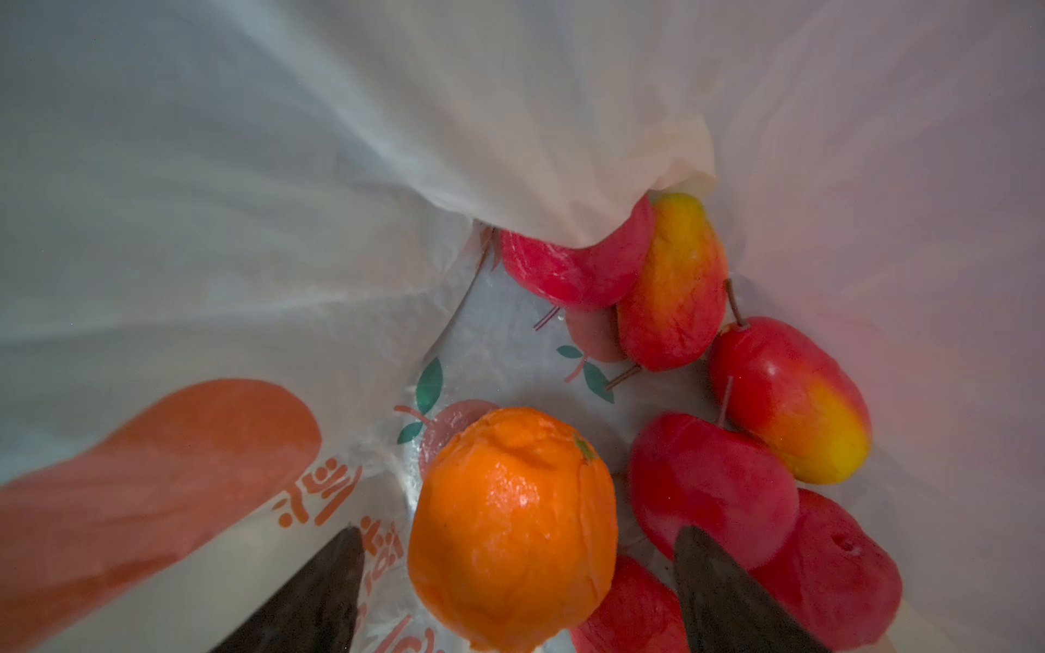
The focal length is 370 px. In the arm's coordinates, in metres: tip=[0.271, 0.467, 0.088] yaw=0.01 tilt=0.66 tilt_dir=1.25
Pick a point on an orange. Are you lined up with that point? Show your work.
Orange: pixel (512, 527)
Where the gripper would land if lowered straight down: (514, 534)
Gap right in the image ≈ 0.000 m
Gap up in the image ≈ 0.001 m
Image right, in the arm's axes = (cos(yaw), sin(yaw)) = (cos(0.01), sin(0.01)) = (1.000, 0.010)
Image up, in the arm's axes = (-sin(yaw), cos(yaw)) = (-0.010, 1.000)
Move = gap right × image right + gap up × image up = 0.000 × (1.000, 0.010) + 0.001 × (-0.010, 1.000) = (0.000, 0.001) m
New position = tip + move = (0.271, 0.467) + (0.000, 0.001) = (0.271, 0.468) m
Distance to move = √(0.000² + 0.001²) = 0.001 m
Lined up (within 0.02 m)? 0.001 < 0.02, so yes
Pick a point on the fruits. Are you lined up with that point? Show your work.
Fruits: pixel (712, 486)
Where the gripper would land if lowered straight down: (514, 534)
Gap right in the image ≈ 0.076 m
Gap up in the image ≈ 0.005 m
Image right, in the arm's axes = (cos(yaw), sin(yaw)) = (cos(0.01), sin(0.01)) = (1.000, 0.010)
Image up, in the arm's axes = (-sin(yaw), cos(yaw)) = (-0.010, 1.000)
Move = gap right × image right + gap up × image up = 0.076 × (1.000, 0.010) + 0.005 × (-0.010, 1.000) = (0.076, 0.006) m
New position = tip + move = (0.271, 0.467) + (0.076, 0.006) = (0.347, 0.473) m
Distance to move = √(0.076² + 0.006²) = 0.076 m
Lined up (within 0.02 m)? 0.076 ≥ 0.02, so no
